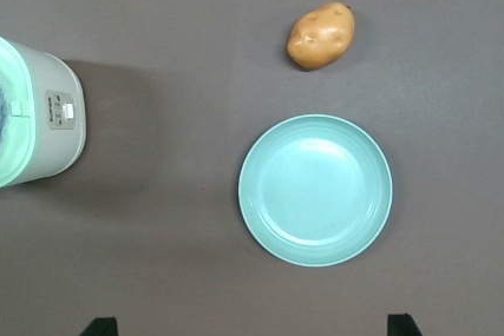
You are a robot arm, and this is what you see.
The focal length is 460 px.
Input: To fill a windowsill from end to end, which would you need a greater number of, the brown potato or the pale green plate at column 316, row 189?
Output: the brown potato
Input: From one position equally far from both, which of the brown potato or the pale green plate at column 316, row 189 would only fit entirely in the frame at a wider zoom?
Output: the pale green plate
